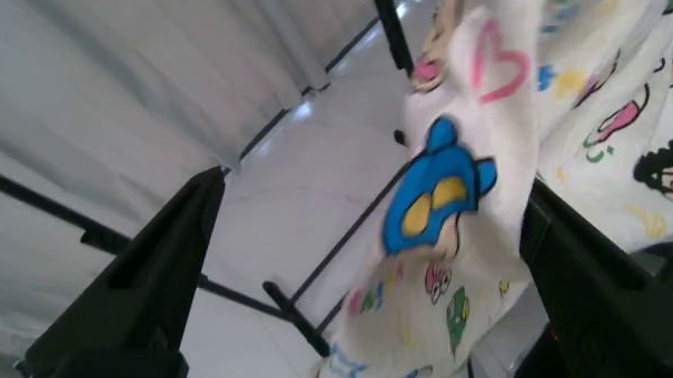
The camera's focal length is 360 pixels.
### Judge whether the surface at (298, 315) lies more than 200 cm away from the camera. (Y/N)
N.

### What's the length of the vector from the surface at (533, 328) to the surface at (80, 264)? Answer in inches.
Roughly 62.0 in.

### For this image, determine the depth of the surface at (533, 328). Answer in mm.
Around 684 mm.

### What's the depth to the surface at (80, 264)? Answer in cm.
141.4 cm from the camera.

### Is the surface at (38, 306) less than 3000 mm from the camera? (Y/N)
Y.

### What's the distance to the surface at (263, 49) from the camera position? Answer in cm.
141.9 cm, roughly.

